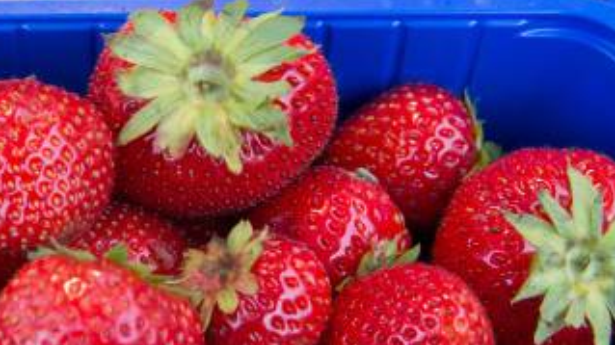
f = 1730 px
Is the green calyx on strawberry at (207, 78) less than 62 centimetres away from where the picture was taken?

yes

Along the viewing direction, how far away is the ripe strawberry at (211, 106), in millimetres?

283 millimetres, roughly.

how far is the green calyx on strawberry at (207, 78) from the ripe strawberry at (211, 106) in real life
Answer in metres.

About 0.005 metres apart.

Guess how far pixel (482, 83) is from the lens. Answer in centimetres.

About 33.8 centimetres.

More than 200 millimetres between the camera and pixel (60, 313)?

yes

